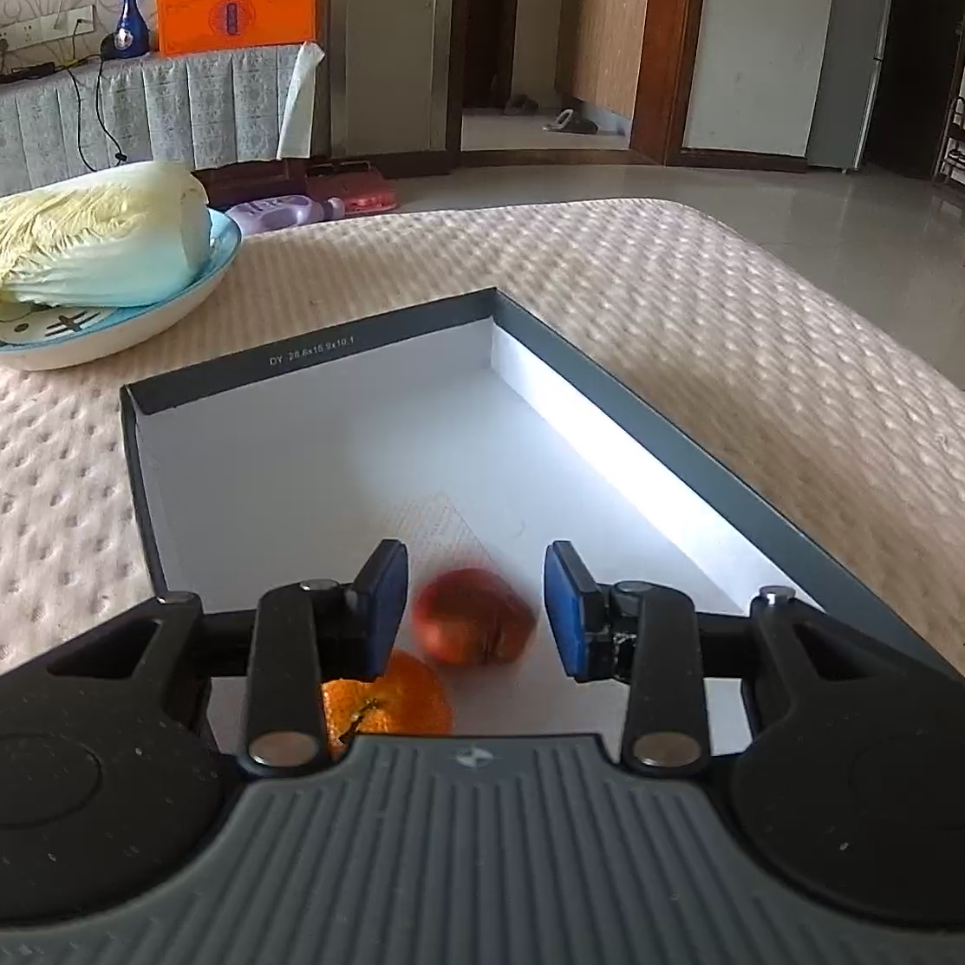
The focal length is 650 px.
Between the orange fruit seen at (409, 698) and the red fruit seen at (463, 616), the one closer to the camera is the orange fruit.
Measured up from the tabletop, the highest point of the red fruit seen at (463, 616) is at 3.3 centimetres.
